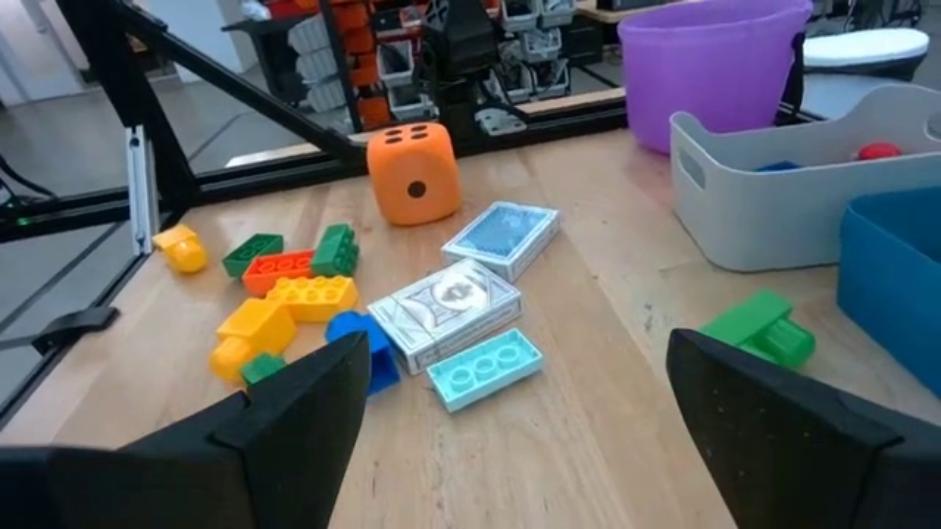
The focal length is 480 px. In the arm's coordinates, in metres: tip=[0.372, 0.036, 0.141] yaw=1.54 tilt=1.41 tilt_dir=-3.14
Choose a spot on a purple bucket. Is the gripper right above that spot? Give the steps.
Purple bucket: pixel (707, 49)
Where the gripper would land: below the image
Error right in the image: about 0.204 m
Error up in the image: about 0.391 m
Image right, in the arm's axes = (cos(yaw), sin(yaw)) = (cos(1.54), sin(1.54)) = (0.031, 1.000)
Image up, in the arm's axes = (-sin(yaw), cos(yaw)) = (-1.000, 0.031)
Move = error right * image right + error up * image up = 0.204 * (0.031, 1.000) + 0.391 * (-1.000, 0.031) = (-0.385, 0.216) m
Target = tip + move = (0.372, 0.036) + (-0.385, 0.216) = (-0.013, 0.252) m
Distance to move = sqrt((-0.385)^2 + 0.216^2) = 0.441 m
Lined up (within 0.02 m)? 0.441 >= 0.02, so no
